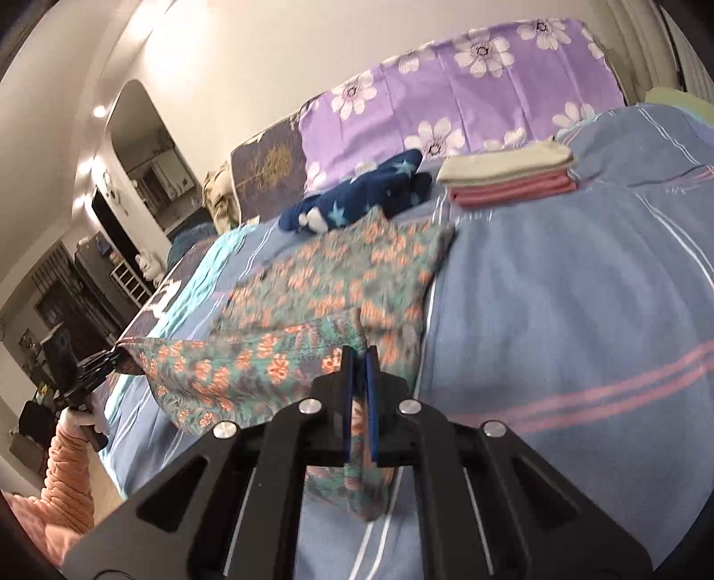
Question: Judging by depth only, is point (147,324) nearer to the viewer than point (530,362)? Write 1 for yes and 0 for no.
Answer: 0

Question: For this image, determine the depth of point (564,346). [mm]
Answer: 157 millimetres

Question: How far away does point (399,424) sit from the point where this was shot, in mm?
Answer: 69 millimetres

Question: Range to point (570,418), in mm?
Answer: 119 millimetres

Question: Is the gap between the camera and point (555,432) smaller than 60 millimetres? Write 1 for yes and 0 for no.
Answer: 0

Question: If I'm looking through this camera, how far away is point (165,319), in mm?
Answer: 743 millimetres

